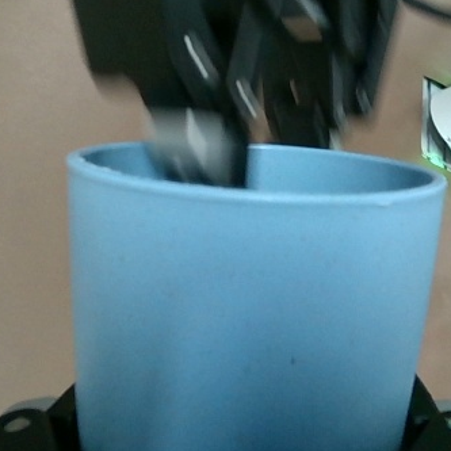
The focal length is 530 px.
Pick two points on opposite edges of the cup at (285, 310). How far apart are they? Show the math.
Actual size ≈ 8.2 cm
Opposite edges: (73, 310), (427, 310)
Apparent size = 427 − 73 = 354 px
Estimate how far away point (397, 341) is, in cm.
11.7
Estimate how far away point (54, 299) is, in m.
0.530
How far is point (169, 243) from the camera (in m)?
0.100
